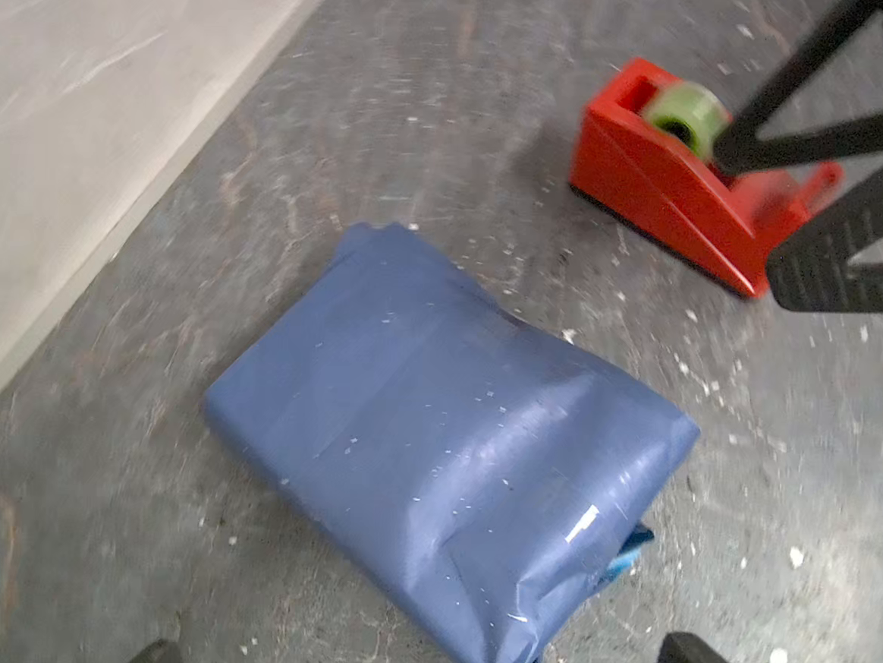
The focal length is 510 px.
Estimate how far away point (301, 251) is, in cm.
38.7
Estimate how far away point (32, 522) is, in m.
0.327
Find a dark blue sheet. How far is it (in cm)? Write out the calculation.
Location: (480, 456)
Endpoints: (298, 302), (613, 577)
Size in the image = √((613 - 298)² + (577 - 302)²) = 418 px
Physical size ≈ 19.9 cm
Depth = focal length · physical size / size in the image = 510 · 19.9 / 418 = 24.3 cm
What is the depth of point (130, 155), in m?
0.446
